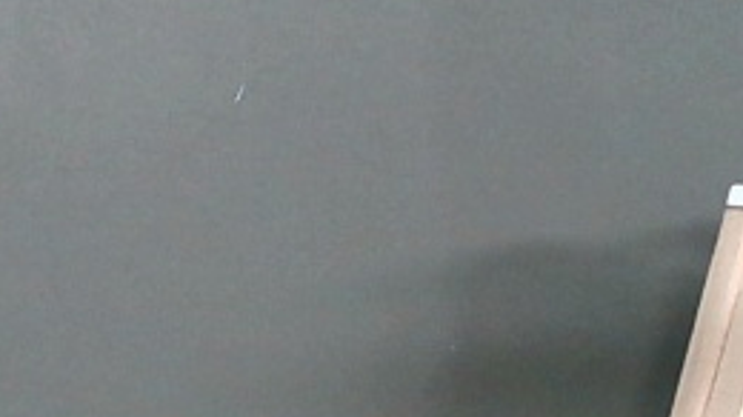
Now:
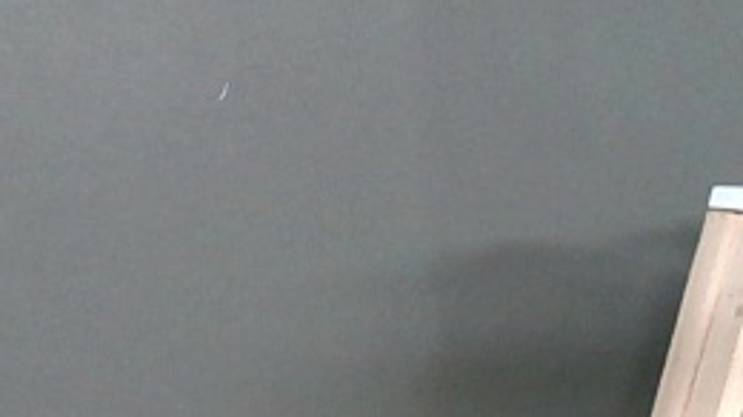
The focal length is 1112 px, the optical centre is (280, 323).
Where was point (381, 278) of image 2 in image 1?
[397, 278]
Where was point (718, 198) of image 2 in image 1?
[737, 196]
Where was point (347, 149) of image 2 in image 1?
[362, 151]
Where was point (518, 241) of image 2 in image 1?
[533, 241]
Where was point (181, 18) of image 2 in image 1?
[196, 21]
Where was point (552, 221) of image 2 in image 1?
[567, 220]
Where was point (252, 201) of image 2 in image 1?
[268, 203]
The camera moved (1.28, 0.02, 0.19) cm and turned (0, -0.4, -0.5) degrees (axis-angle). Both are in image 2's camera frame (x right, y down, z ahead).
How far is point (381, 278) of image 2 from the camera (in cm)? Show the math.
In image 1: (397, 278)
Lens distortion: small
Without the rotation = (397, 278) rotated by (0, 0.4, 0.5) degrees = (405, 279)
Disparity in x = 405 - 381 = 24 px
Pixels from centre = 405 - 280 = 125 px
Depth = (focal length × move right - pixels from centre × move ahead) / disparity = (1112 × 1.28 - 125 × 0.19) / 24 = (1423.36 - 23.75) / 24 = 1399.61 / 24 = 58.3 cm
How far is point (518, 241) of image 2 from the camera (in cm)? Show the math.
In image 1: (533, 241)
Lens distortion: small
Without the rotation = (533, 241) rotated by (0, 0.4, 0.5) degrees = (542, 243)
Disparity in x = 542 - 518 = 24 px
Pixels from centre = 542 - 280 = 262 px
Depth = (focal length × move right - pixels from centre × move ahead) / disparity = (1112 × 1.28 - 262 × 0.19) / 24 = (1423.36 - 49.78) / 24 = 1373.58 / 24 = 57.2 cm
